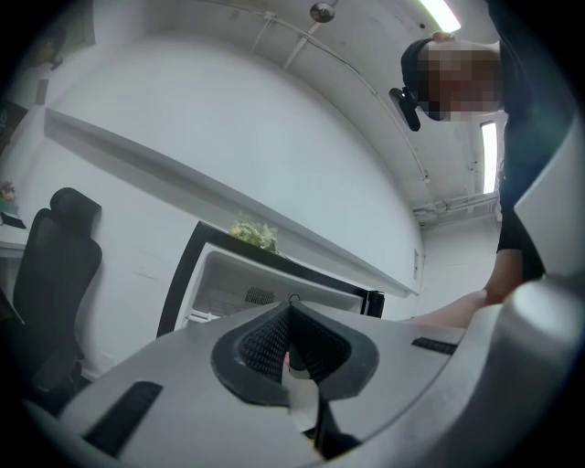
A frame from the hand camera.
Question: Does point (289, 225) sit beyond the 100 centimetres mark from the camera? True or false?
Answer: False.

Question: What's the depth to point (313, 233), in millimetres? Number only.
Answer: 774

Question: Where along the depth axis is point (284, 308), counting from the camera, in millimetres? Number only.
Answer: 97

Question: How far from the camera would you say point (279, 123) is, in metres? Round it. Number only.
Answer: 0.75

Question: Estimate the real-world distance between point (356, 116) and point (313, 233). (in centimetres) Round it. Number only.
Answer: 155

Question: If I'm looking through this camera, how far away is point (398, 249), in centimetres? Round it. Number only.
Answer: 143

